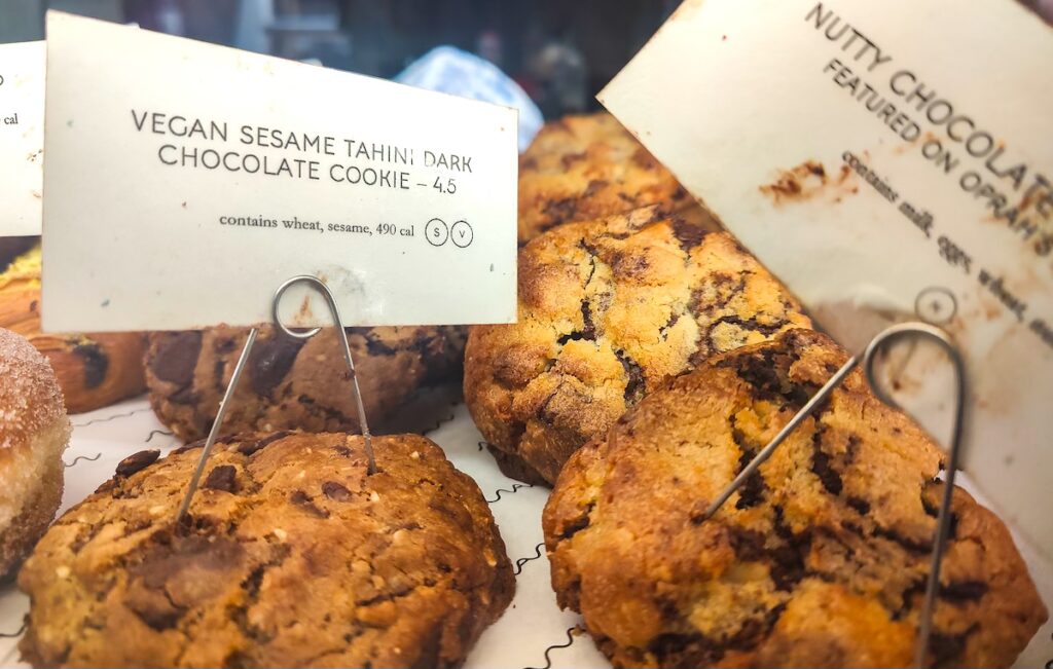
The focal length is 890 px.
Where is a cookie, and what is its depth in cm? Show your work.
Position in the image: (610, 330)
Edges: (474, 412), (742, 252)
Apparent size = √((742 − 474)² + (412 − 252)²) = 312 px
Physical size ≈ 7.6 cm
Depth = focal length × physical size / apparent size = 890 × 7.6 / 312 = 21.7 cm
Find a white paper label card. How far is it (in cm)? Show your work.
Position in the image: (262, 188)
Edges: (47, 159), (515, 222)
Apparent size = √((515 − 47)² + (222 − 159)²) = 472 px
Physical size ≈ 8.4 cm
Depth = focal length × physical size / apparent size = 890 × 8.4 / 472 = 15.8 cm
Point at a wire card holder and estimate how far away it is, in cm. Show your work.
Position in the image: (246, 359)
Edges: (176, 523), (338, 308)
Apparent size = √((338 − 176)² + (523 − 308)²) = 269 px
Physical size ≈ 5.0 cm
Depth = focal length × physical size / apparent size = 890 × 5.0 / 269 = 16.5 cm
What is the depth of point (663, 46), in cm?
15.7
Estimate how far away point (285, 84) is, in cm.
16.0
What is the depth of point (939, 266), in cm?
13.8
